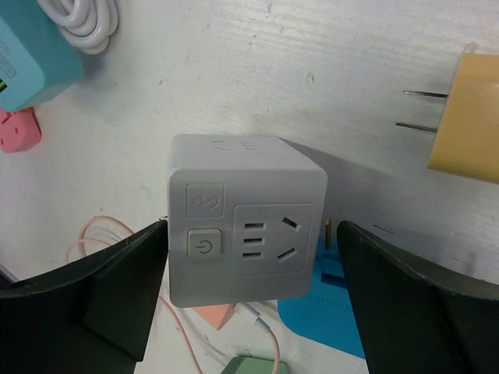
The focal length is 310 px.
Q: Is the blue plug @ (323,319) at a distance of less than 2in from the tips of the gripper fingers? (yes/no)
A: no
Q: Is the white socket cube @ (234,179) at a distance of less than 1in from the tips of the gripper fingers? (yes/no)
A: no
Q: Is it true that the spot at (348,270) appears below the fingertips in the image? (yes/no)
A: yes
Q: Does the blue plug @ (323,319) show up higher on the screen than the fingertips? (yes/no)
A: no
